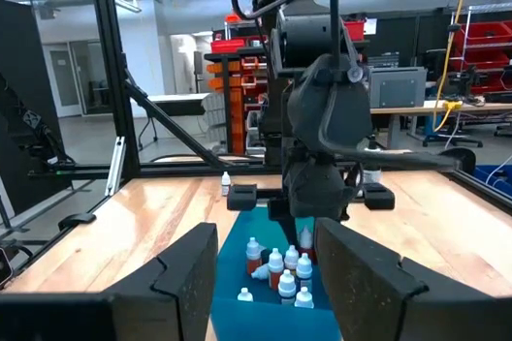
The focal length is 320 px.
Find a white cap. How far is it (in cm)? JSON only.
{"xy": [275, 258], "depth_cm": 36.7}
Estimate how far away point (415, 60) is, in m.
4.132
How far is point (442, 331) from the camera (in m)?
0.050
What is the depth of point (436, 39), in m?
4.062
